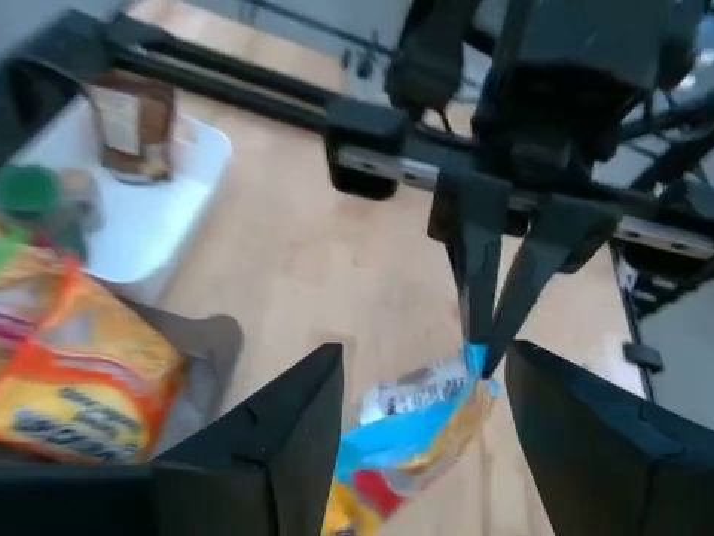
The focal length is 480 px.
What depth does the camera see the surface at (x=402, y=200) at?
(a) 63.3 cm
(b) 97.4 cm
(a) 63.3 cm

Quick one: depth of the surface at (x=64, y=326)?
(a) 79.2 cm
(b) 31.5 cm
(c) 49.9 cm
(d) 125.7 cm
(b) 31.5 cm

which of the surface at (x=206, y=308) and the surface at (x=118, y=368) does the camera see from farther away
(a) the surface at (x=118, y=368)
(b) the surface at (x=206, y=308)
(b) the surface at (x=206, y=308)

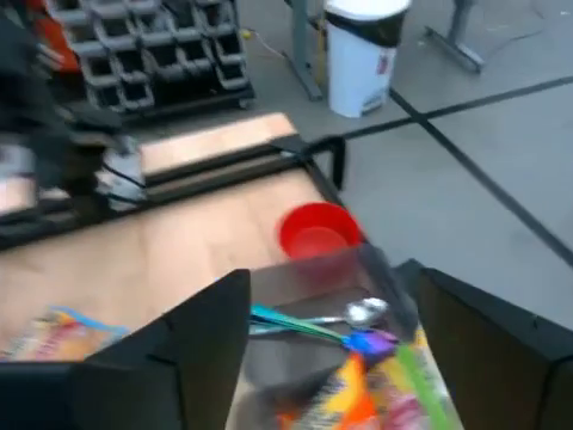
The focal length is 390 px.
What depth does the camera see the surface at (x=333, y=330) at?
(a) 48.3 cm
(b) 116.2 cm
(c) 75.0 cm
(a) 48.3 cm

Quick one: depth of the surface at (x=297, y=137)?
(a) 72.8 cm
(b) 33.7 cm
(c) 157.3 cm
(a) 72.8 cm

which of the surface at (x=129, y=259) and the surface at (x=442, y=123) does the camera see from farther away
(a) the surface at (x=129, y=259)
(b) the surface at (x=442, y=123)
(b) the surface at (x=442, y=123)

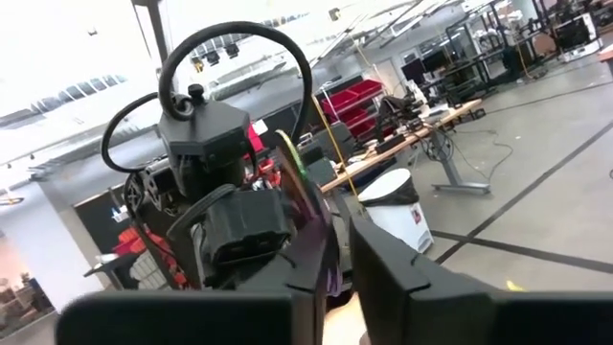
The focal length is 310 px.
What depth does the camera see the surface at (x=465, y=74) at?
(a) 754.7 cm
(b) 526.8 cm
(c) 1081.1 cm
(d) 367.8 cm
(b) 526.8 cm

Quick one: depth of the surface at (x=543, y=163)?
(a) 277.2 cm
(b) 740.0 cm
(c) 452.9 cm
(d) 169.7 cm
(a) 277.2 cm

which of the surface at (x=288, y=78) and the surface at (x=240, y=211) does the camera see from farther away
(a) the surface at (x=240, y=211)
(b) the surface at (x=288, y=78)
(b) the surface at (x=288, y=78)

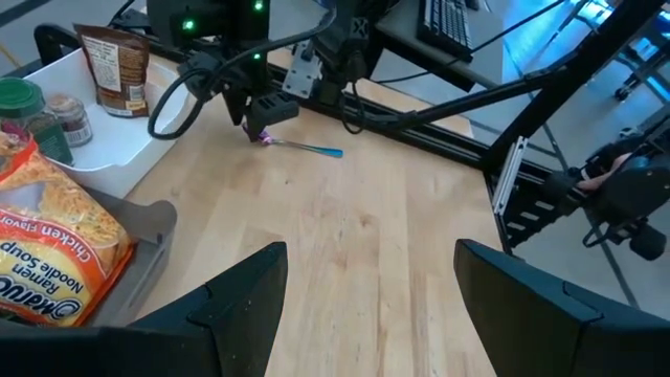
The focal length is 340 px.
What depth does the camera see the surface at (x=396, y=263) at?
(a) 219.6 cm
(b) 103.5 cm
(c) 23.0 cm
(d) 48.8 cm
(d) 48.8 cm

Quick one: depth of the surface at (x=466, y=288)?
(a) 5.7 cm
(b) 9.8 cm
(b) 9.8 cm

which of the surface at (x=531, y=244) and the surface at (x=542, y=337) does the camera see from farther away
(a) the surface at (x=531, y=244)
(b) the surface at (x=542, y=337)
(a) the surface at (x=531, y=244)

